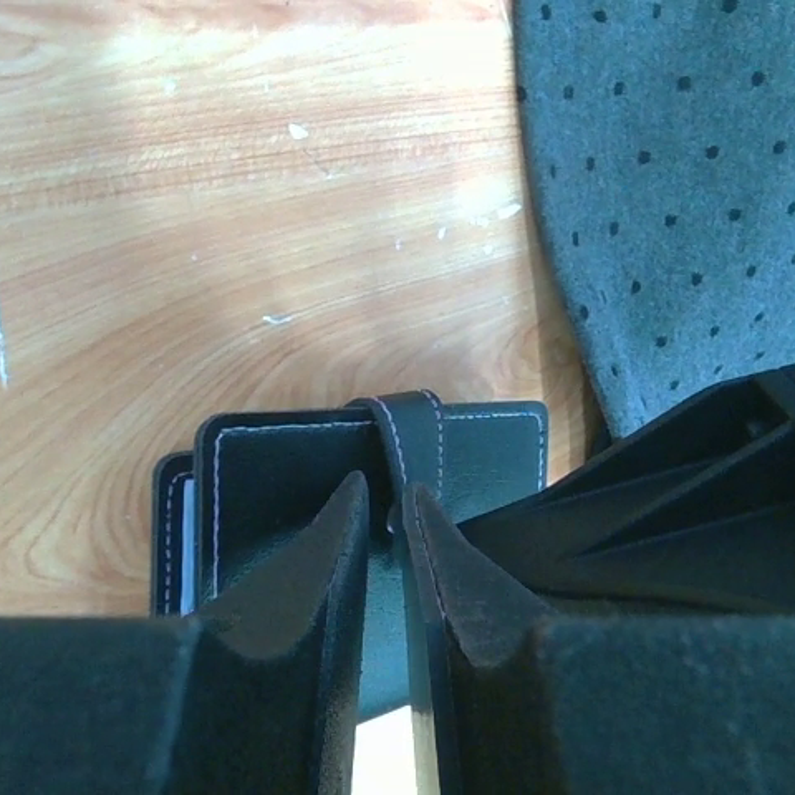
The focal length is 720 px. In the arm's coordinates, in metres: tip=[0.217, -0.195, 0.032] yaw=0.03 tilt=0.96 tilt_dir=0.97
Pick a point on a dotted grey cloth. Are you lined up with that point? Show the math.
Dotted grey cloth: pixel (777, 141)
Going straight down, the gripper lands at: (385, 493)
Error right in the picture ~ 0.148 m
Error up in the picture ~ 0.091 m
Picture right, in the arm's axes = (cos(yaw), sin(yaw)) = (cos(0.03), sin(0.03)) = (1.000, 0.030)
Picture up, in the arm's axes = (-sin(yaw), cos(yaw)) = (-0.030, 1.000)
Move = error right * picture right + error up * picture up = 0.148 * (1.000, 0.030) + 0.091 * (-0.030, 1.000) = (0.145, 0.095) m
Target = tip + move = (0.217, -0.195) + (0.145, 0.095) = (0.362, -0.100) m
Distance to move = sqrt(0.145**2 + 0.095**2) = 0.173 m
Lined up (within 0.02 m)? 0.173 >= 0.02, so no
